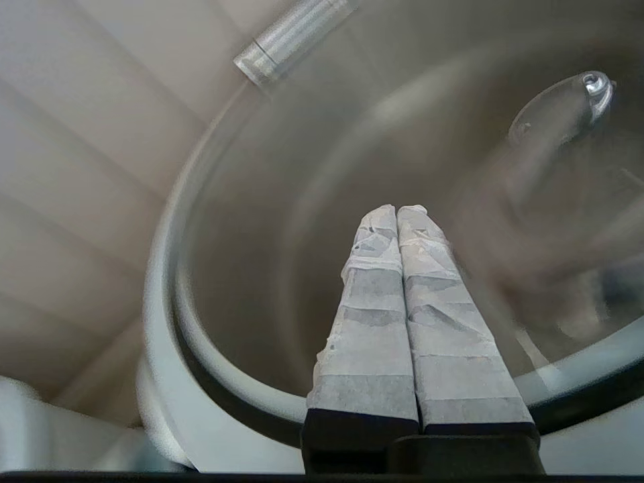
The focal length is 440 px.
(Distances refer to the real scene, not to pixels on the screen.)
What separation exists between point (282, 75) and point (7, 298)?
0.977 ft

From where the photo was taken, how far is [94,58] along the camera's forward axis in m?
0.322

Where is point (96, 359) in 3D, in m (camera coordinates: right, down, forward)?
(-0.218, 0.116, 0.441)

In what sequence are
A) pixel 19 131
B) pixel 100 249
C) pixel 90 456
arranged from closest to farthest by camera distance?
pixel 90 456
pixel 19 131
pixel 100 249

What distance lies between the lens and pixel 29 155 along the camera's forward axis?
1.114 feet

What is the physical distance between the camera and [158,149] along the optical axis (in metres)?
0.370

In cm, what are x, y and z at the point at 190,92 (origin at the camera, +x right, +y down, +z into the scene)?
(-10.3, -11.8, 35.6)

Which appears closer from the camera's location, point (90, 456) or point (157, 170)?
point (90, 456)

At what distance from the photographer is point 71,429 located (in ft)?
0.918

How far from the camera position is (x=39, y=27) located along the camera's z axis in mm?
303

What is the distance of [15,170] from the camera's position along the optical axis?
0.342 meters

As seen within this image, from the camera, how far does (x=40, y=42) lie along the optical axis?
30.7cm

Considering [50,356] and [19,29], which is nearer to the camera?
[19,29]

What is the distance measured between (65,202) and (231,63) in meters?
0.173

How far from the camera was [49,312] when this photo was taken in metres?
0.409

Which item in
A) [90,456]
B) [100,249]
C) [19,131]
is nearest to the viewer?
[90,456]

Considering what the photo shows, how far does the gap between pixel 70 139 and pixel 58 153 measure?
15 mm

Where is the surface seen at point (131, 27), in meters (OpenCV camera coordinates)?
(-0.134, -0.151, 0.320)

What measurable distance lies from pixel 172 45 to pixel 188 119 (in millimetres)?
56

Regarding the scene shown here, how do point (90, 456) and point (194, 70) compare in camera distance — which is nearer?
point (90, 456)

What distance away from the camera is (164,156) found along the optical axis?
1.231ft

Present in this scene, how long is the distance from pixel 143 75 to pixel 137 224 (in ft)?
0.418

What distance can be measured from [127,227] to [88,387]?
0.164 meters
